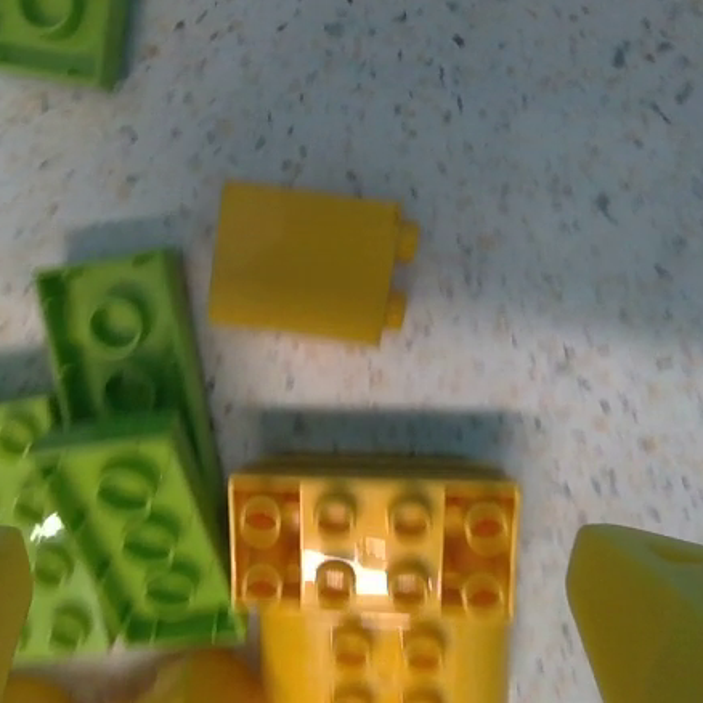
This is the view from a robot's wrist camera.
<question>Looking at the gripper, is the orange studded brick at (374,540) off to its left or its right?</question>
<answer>Right.</answer>
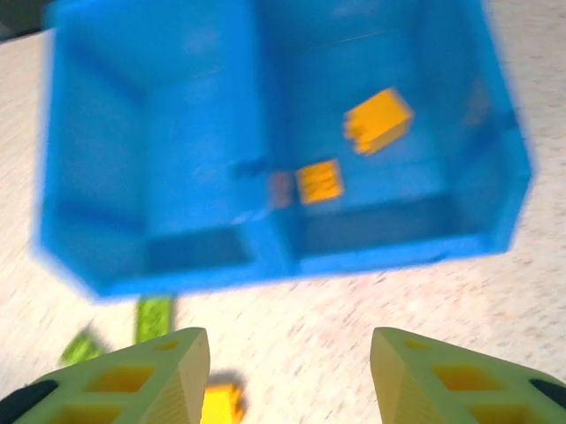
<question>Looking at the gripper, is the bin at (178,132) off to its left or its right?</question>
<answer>Left.</answer>
